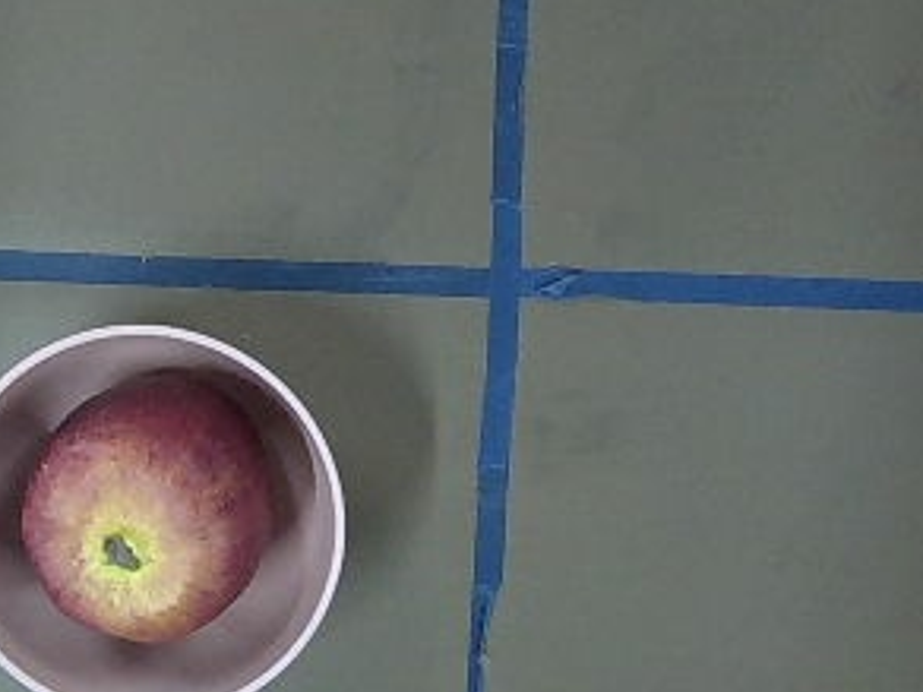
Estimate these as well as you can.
**Question:** Judging by the image, how wide do you think the apple is?
**Answer:** 73 mm

